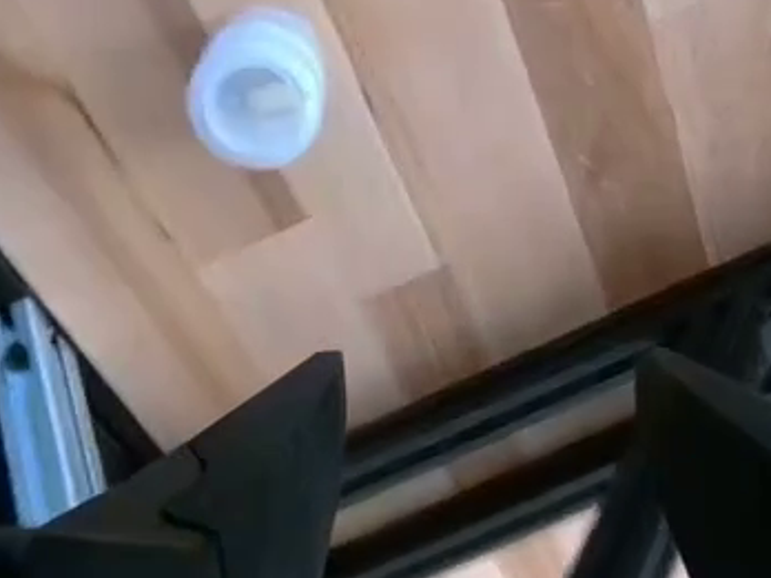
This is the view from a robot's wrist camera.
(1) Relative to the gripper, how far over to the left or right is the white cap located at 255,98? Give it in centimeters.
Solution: left by 5.5 cm
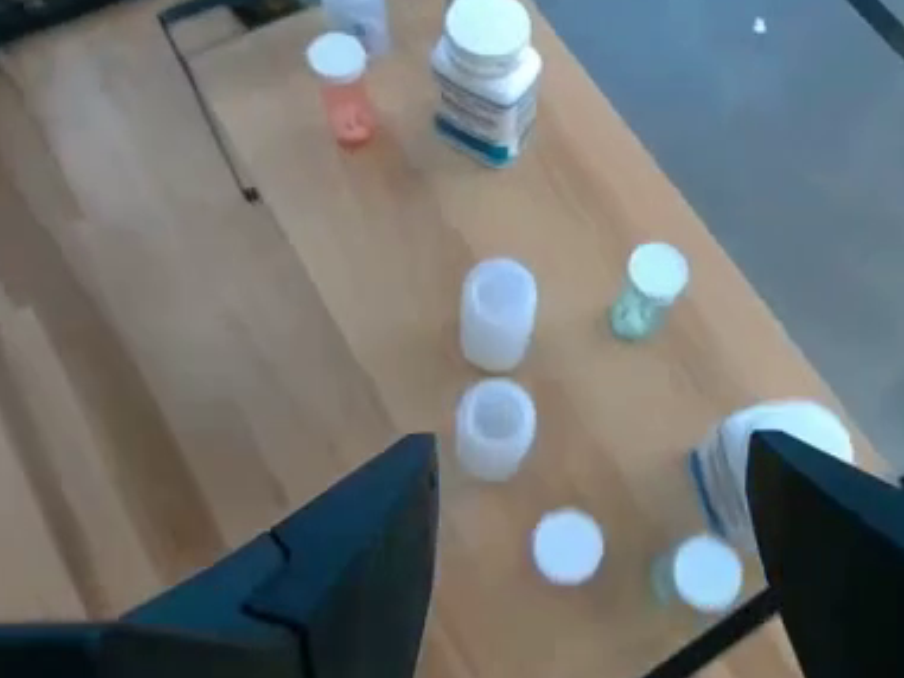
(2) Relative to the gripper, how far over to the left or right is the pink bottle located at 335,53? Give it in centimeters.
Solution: left by 10.5 cm
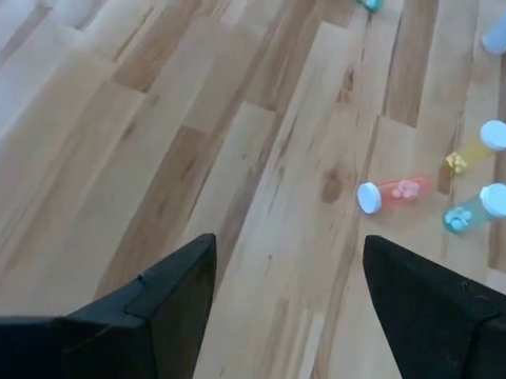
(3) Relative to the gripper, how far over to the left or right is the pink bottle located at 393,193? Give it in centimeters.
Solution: right by 11.0 cm
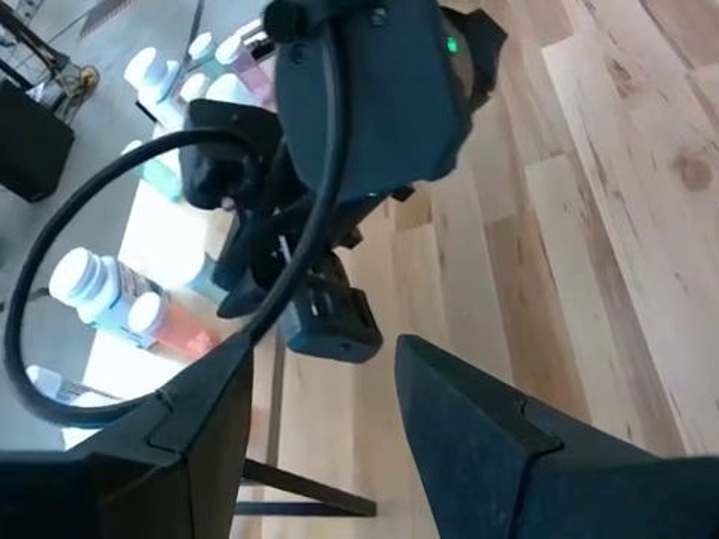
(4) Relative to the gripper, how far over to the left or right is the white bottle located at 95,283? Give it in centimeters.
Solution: left by 14.4 cm
